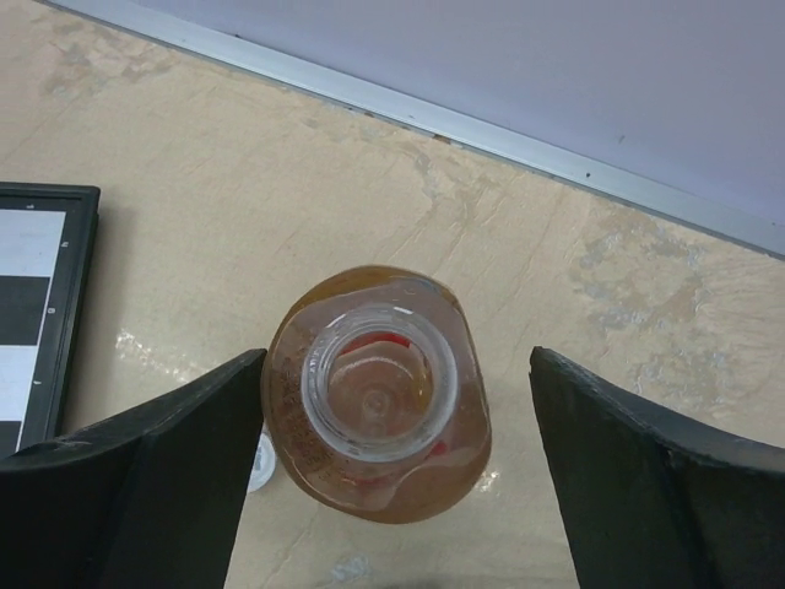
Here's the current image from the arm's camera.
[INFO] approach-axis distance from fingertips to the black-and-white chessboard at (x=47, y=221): 110 millimetres
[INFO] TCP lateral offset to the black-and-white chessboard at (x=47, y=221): Left 185 millimetres
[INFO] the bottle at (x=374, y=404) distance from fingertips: 56 millimetres
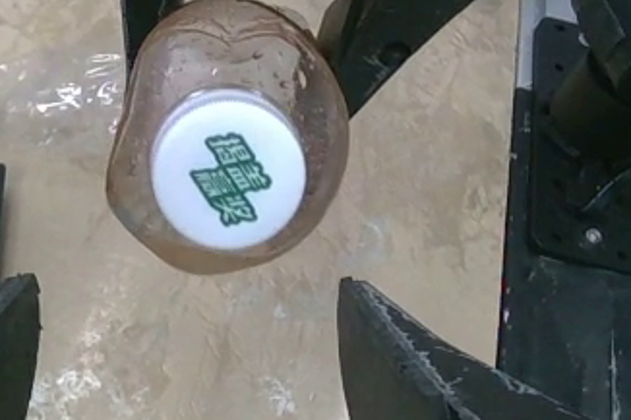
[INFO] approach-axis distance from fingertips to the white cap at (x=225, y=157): 15 millimetres
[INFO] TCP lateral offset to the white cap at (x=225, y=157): Right 8 millimetres
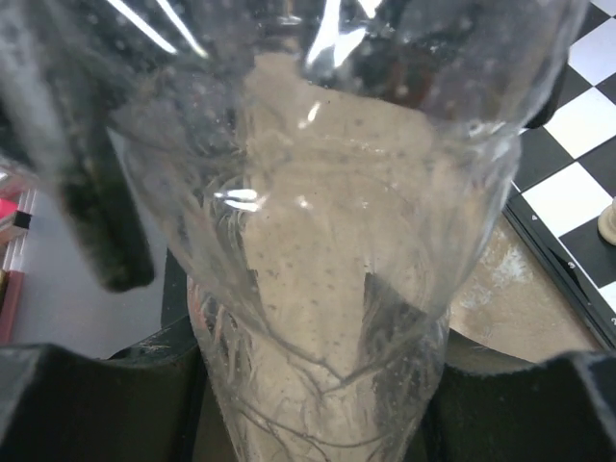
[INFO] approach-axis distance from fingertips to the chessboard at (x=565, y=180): 92 millimetres
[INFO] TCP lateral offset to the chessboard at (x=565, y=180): Right 154 millimetres
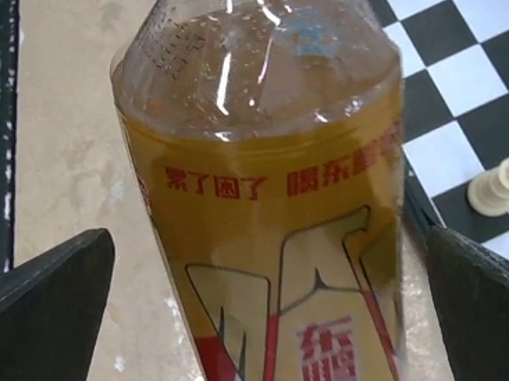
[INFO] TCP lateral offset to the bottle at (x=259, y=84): Left 1 millimetre
